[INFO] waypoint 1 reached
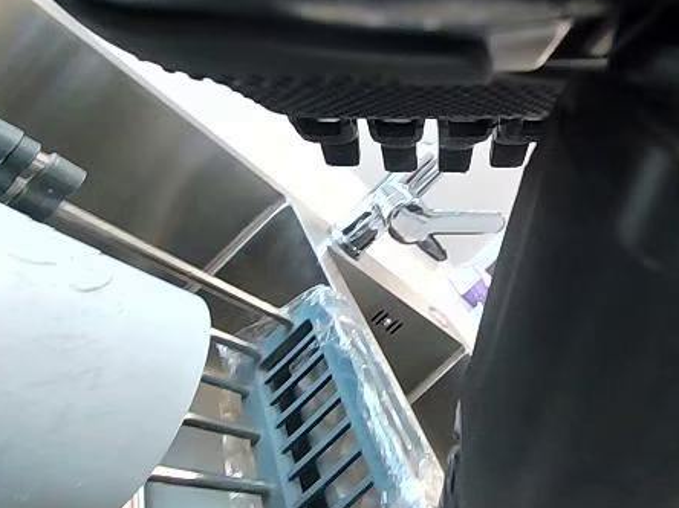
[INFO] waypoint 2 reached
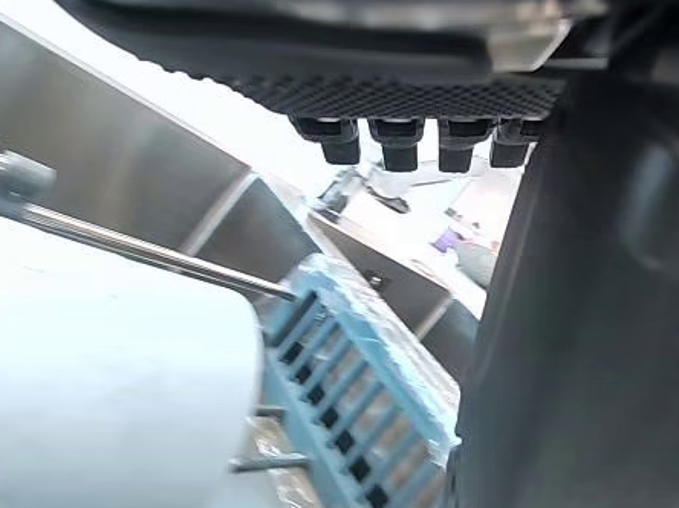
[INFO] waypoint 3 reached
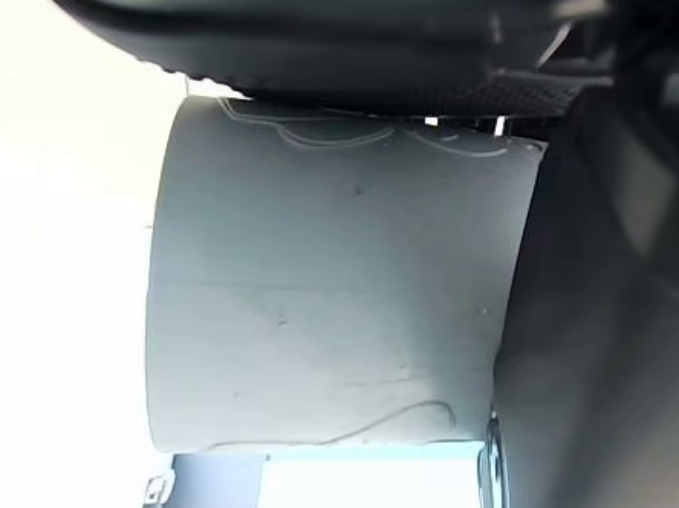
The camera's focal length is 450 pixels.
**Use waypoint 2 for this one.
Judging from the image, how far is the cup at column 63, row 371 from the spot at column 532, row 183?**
10.8 cm.

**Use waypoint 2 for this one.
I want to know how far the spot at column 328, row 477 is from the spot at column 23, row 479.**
15.8 cm.

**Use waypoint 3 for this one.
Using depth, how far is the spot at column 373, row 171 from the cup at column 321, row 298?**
2.1 cm.

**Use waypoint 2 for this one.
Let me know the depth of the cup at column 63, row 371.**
11.3 cm.

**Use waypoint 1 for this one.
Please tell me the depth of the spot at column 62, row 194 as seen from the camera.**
19.2 cm.

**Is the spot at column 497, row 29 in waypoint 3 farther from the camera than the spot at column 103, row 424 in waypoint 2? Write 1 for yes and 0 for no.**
0

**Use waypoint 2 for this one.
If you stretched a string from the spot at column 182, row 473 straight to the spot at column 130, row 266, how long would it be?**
5.6 cm.

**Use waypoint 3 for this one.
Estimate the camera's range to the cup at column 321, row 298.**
6.8 cm.

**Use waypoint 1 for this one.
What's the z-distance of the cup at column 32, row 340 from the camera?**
12.6 cm.

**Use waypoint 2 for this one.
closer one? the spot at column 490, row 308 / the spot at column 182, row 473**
The spot at column 490, row 308.

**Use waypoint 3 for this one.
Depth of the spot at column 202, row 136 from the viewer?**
7.3 cm.

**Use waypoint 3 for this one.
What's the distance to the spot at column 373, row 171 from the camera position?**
7.2 cm.

